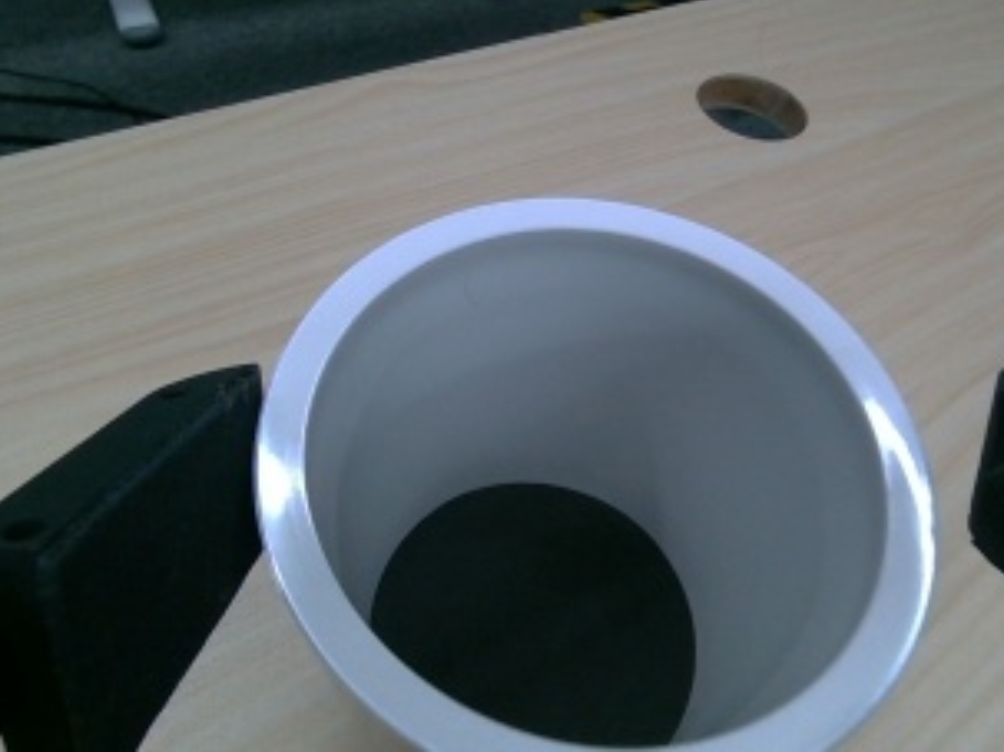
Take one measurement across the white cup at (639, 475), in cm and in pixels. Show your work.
True size ≈ 7.9 cm
Edge pixels: (256, 475), (926, 475)
Size in pixels = 926 - 256 = 670 px
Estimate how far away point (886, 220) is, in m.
0.282
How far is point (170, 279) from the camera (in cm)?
22.0
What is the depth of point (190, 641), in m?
0.073
